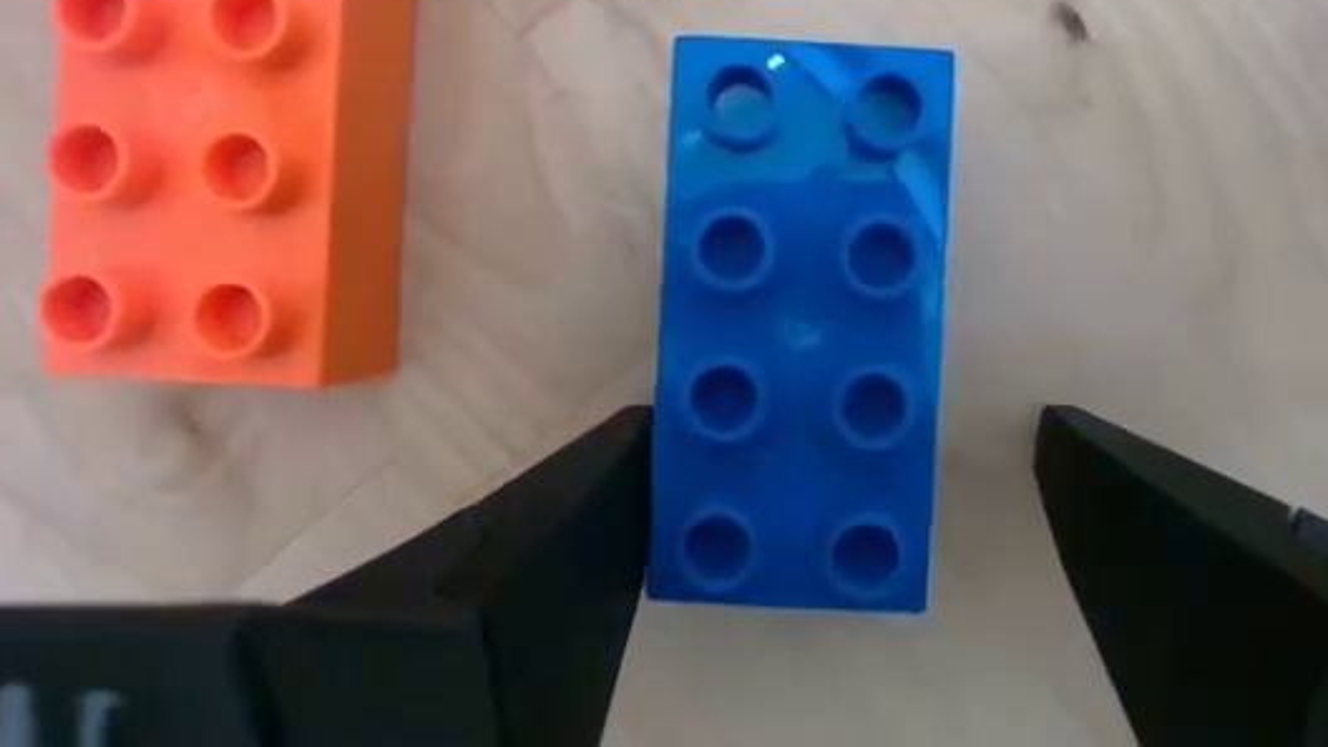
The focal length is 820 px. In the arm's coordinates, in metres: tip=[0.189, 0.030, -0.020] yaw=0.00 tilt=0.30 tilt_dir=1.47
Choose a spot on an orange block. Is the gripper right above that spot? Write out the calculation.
Orange block: at (225, 119)
Spot straight below the gripper: (845, 438)
Gap right in the image ≈ -0.067 m
Gap up in the image ≈ 0.038 m
Image right, in the arm's axes = (cos(yaw), sin(yaw)) = (cos(0.00), sin(0.00)) = (1.000, 0.000)
Image up, in the arm's axes = (-sin(yaw), cos(yaw)) = (0.000, 1.000)
Move = gap right × image right + gap up × image up = -0.067 × (1.000, 0.000) + 0.038 × (0.000, 1.000) = (-0.067, 0.038) m
Goal = tip + move = (0.189, 0.030) + (-0.067, 0.038) = (0.122, 0.068) m
Length of the move = √((-0.067)² + 0.038²) = 0.077 m
Lined up (within 0.02 m)? 0.077 ≥ 0.02, so no
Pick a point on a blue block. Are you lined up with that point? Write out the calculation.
Blue block: at (803, 320)
Spot straight below the gripper: (845, 438)
Gap right in the image ≈ -0.007 m
Gap up in the image ≈ 0.018 m
Image right, in the arm's axes = (cos(yaw), sin(yaw)) = (cos(0.00), sin(0.00)) = (1.000, 0.000)
Image up, in the arm's axes = (-sin(yaw), cos(yaw)) = (0.000, 1.000)
Move = gap right × image right + gap up × image up = -0.007 × (1.000, 0.000) + 0.018 × (0.000, 1.000) = (-0.007, 0.018) m
Goal = tip + move = (0.189, 0.030) + (-0.007, 0.018) = (0.182, 0.048) m
Length of the move = √((-0.007)² + 0.018²) = 0.019 m
Lined up (within 0.02 m)? 0.019 < 0.02, so yes
